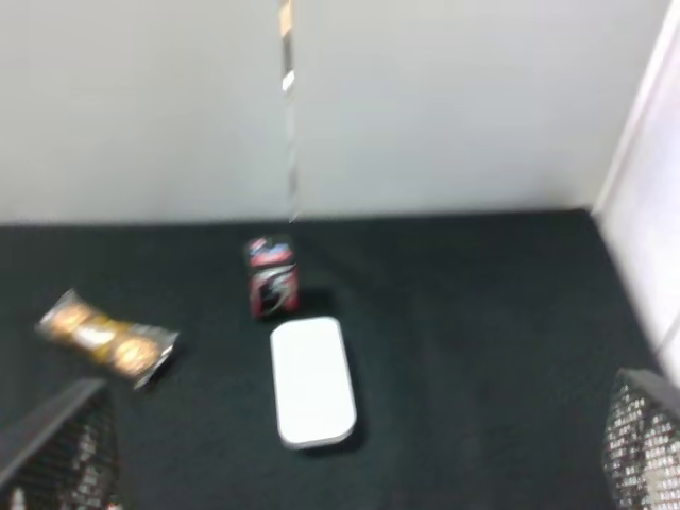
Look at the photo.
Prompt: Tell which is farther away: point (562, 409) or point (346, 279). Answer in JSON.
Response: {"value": "point (346, 279)"}

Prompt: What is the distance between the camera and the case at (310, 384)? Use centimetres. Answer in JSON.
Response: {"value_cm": 59.0}

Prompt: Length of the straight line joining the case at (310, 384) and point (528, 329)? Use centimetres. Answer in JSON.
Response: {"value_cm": 23.8}

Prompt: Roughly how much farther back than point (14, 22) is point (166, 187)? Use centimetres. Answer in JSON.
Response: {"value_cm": 14.0}

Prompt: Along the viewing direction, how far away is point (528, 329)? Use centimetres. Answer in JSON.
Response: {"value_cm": 67.0}

